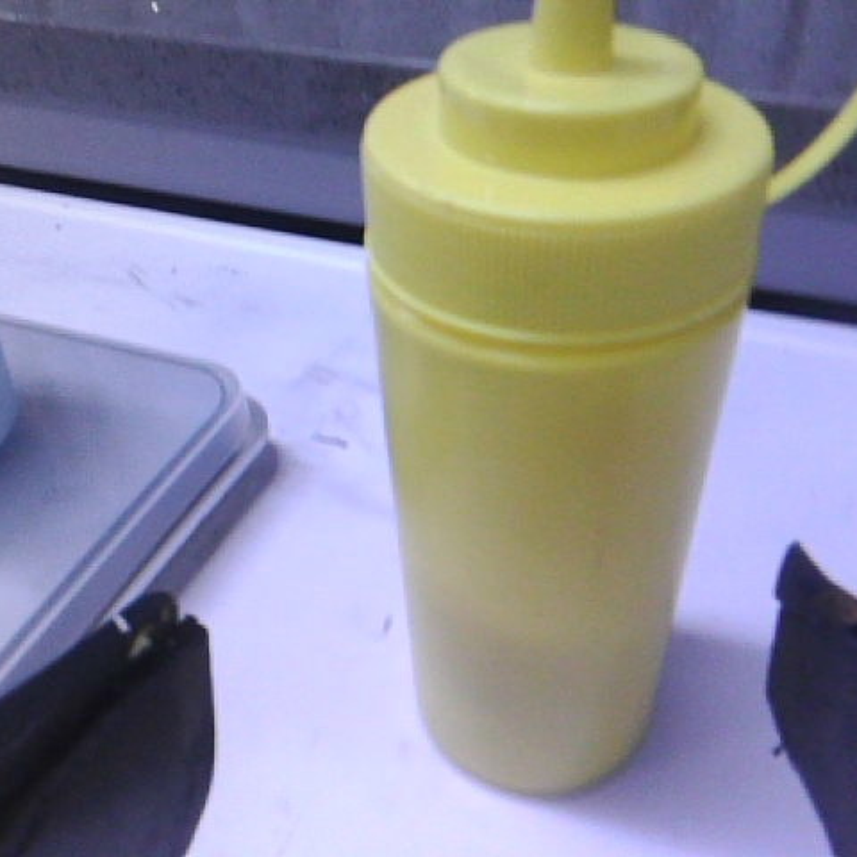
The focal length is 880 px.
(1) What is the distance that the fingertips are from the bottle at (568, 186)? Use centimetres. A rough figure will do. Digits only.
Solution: 6
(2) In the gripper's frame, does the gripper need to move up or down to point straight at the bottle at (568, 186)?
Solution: up
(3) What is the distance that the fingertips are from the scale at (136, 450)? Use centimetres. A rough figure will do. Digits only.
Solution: 18
